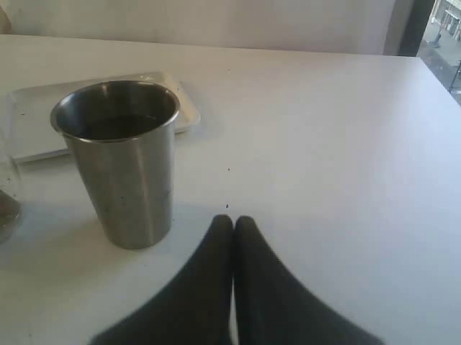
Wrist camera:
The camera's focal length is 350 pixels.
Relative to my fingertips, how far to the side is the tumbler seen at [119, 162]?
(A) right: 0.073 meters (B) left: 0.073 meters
B
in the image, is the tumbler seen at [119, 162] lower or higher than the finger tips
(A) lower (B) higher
B
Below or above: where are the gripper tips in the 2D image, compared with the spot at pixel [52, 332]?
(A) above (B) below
A
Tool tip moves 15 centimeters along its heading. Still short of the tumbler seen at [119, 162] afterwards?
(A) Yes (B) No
B
